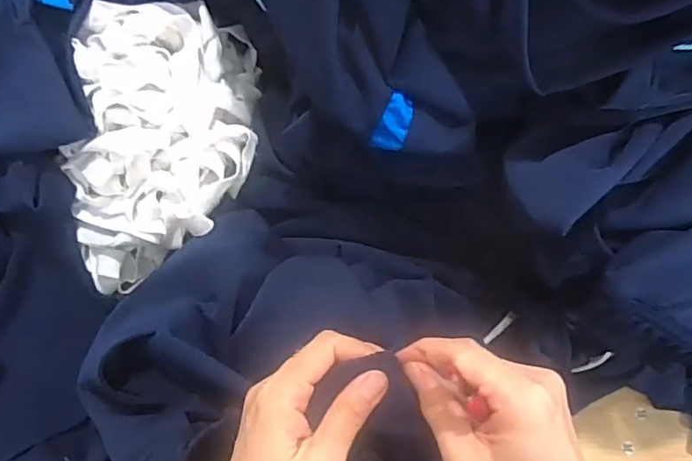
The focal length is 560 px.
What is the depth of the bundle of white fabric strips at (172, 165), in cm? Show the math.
Edges: (136, 4), (125, 294)
Physical size ≈ 23.7 cm
Apparent size = √((136 − 125)² + (294 − 4)²) = 290 px
Depth = focal length × physical size / apparent size = 560 × 23.7 / 290 = 45.8 cm
